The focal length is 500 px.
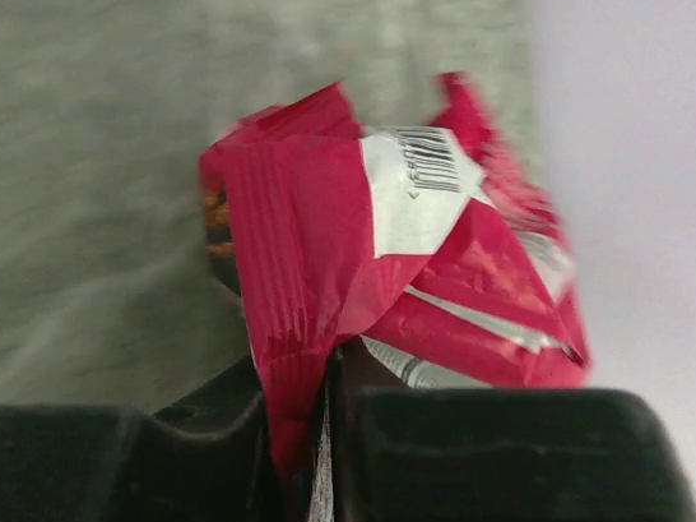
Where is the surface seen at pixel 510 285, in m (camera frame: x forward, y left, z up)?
(0.156, -0.050, -0.007)

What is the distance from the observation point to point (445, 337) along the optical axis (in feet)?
0.49

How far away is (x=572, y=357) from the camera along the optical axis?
16.5 cm

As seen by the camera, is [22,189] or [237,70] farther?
[237,70]

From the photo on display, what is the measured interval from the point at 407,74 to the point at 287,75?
79 mm

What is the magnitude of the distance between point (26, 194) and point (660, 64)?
0.38 metres

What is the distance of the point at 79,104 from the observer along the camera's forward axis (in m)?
0.15

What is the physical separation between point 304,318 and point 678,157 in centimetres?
34.2

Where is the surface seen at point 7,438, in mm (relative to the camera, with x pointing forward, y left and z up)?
(32, 22, -12)

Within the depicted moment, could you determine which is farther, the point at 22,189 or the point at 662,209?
the point at 662,209

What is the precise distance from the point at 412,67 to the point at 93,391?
20.9 centimetres

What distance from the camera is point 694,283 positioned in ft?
1.14

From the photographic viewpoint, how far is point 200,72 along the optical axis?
17.7cm

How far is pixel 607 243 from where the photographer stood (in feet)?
1.25

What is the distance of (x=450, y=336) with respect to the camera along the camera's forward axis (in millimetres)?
149

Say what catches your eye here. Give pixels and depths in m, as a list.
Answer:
- red foil snack packet [391, 241]: 0.124 m

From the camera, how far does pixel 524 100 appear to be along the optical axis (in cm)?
34.3

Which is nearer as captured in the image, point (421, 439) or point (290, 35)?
point (421, 439)
